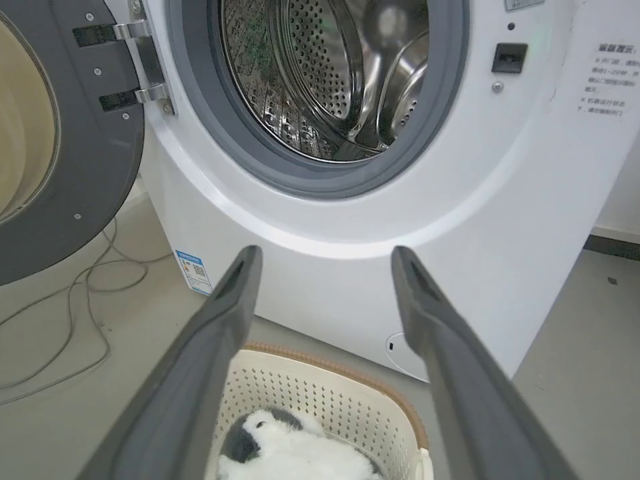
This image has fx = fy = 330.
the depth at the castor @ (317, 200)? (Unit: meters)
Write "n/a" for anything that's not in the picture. n/a
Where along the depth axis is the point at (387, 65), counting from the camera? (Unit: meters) 0.637 metres
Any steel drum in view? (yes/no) yes
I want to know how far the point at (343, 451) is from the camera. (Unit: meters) 0.364 metres
